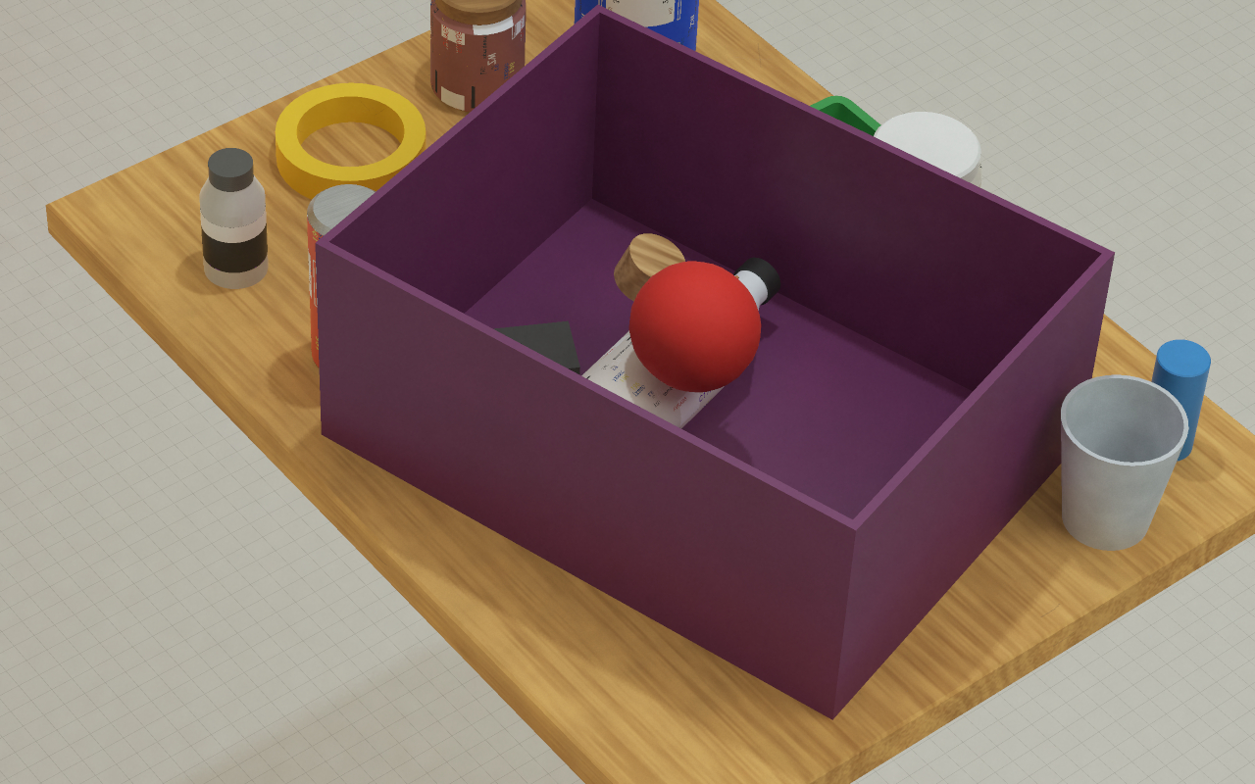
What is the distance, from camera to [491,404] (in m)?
2.192

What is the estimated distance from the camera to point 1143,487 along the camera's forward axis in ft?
7.308

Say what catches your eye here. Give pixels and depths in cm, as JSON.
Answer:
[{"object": "bottle", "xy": [233, 221], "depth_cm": 237.7}, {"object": "cup", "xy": [1117, 458], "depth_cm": 229.9}]

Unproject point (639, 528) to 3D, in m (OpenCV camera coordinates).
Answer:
(0.007, 0.084, 2.175)

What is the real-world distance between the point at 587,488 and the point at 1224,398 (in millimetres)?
1663

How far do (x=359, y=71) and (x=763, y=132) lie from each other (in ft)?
1.238

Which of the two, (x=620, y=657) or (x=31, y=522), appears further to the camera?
(x=31, y=522)

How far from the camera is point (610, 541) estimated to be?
86.65 inches

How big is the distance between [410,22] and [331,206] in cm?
184.6

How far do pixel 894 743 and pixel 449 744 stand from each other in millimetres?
1219

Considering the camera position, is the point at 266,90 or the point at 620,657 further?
the point at 266,90

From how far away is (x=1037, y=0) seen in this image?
4176 mm

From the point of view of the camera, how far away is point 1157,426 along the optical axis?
2.268 meters

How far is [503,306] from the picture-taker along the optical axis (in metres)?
2.414

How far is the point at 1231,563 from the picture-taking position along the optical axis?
3547 millimetres

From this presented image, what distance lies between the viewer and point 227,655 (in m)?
3.412

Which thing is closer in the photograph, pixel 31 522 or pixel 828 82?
pixel 31 522

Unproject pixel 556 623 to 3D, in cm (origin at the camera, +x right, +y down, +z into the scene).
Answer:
(-4.4, 14.5, 221.7)
